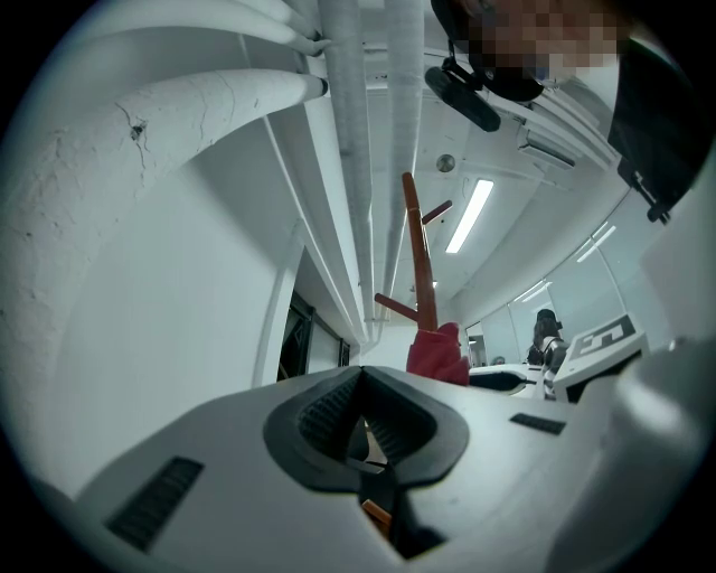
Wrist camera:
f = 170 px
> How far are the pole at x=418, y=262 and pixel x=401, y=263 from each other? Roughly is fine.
3.3 m
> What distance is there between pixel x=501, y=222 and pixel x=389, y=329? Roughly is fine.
4.1 m
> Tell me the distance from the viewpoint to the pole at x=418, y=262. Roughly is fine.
0.3 m
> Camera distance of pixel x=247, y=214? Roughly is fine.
0.4 m
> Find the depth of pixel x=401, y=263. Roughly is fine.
3.5 m
